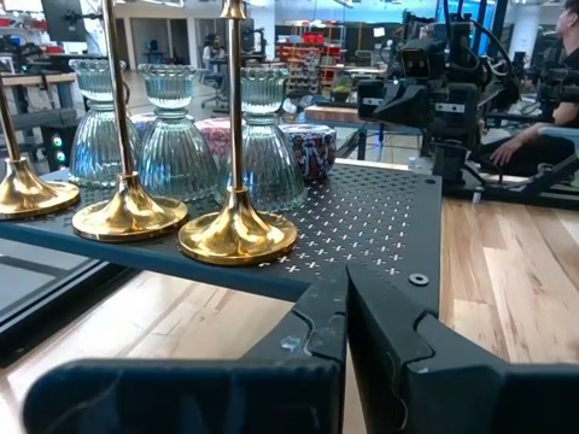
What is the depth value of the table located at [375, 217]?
0.262 meters

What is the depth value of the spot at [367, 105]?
0.614 meters

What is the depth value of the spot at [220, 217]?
0.216 meters

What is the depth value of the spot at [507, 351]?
0.330 meters

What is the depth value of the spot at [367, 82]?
0.604 meters

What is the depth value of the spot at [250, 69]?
0.254 meters

